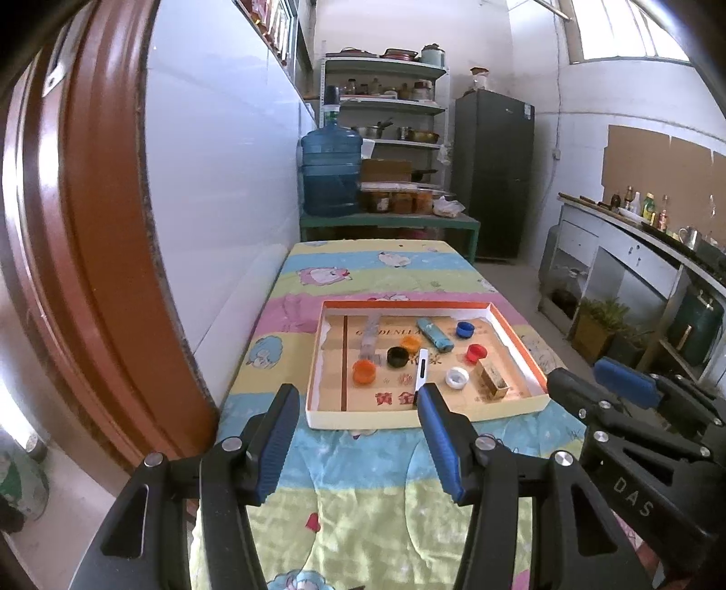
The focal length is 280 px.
For the spot at x=579, y=346 versus the spot at x=469, y=351, closer to the camera is the spot at x=469, y=351.
The spot at x=301, y=333 has a depth from the camera of 436 millimetres.
The vector from the spot at x=301, y=333 to the spot at x=420, y=127 has a length of 2383 millimetres.
The z-distance from the camera to the spot at x=395, y=145 is 1946 millimetres.
